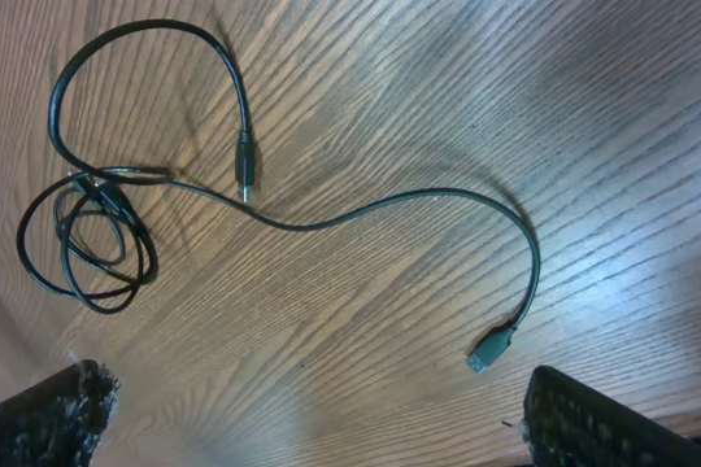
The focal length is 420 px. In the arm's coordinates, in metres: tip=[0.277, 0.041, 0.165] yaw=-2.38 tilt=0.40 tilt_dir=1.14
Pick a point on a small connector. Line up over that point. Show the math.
Small connector: at (496, 343)
Spot straight below the gripper: (442, 134)
Gap right in the picture ≈ 0.057 m
Gap up in the picture ≈ -0.133 m
Picture right, in the arm's axes = (cos(yaw), sin(yaw)) = (cos(-2.38), sin(-2.38)) = (-0.724, -0.690)
Picture up, in the arm's axes = (-sin(yaw), cos(yaw)) = (0.690, -0.724)
Move = gap right · picture right + gap up · picture up = 0.057 · (-0.724, -0.690) + (-0.133) · (0.690, -0.724) = (-0.133, 0.057) m
Goal = tip + move = (0.277, 0.041) + (-0.133, 0.057) = (0.144, 0.098) m
Length of the move = √((-0.133)² + 0.057²) = 0.145 m
Lined up before moving (within 0.02 m)? 0.145 ≥ 0.02, so no
